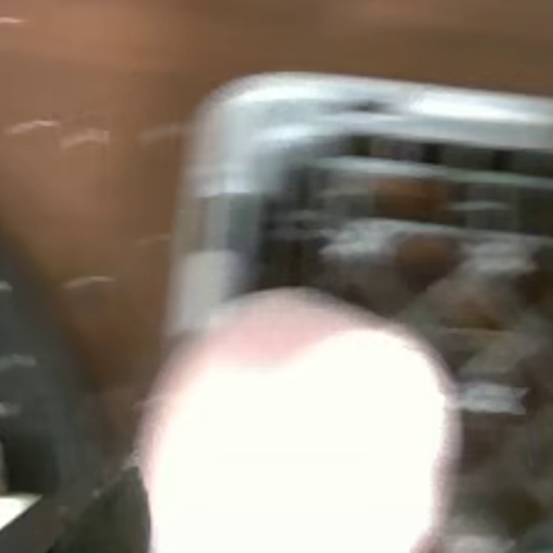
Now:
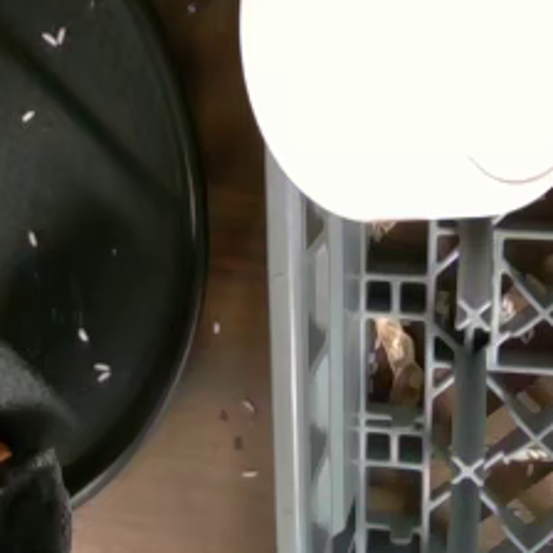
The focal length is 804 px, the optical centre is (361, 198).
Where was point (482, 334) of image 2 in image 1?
out of view
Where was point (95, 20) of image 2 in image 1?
[25, 394]
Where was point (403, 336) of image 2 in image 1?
out of view
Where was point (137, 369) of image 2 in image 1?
out of view
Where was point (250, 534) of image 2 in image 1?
out of view
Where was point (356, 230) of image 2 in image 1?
out of view
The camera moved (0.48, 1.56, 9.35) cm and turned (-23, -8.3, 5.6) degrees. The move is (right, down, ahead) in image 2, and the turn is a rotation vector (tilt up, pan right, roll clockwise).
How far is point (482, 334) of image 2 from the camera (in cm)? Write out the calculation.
In image 1: out of view, so can't triangulate
Depth: about 31.5 cm
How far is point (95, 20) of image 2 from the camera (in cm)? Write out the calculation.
In image 1: (25, 394)
Lens distortion: small
With the camera's turn undone = (25, 394) rotated by (23, 8.3, -5.6) degrees = (165, 89)
Shift in x = 165 - 95 = 70 px
Pixels from centre = 165 - 361 = -196 px
Depth = (focal length * move right - pixels from centre * move ahead) / shift = (804 * 0.48 - (-196) * 9.35) / 70 = (385.92 - (-1832.6)) / 70 = 2218.52 / 70 = 31.7 cm
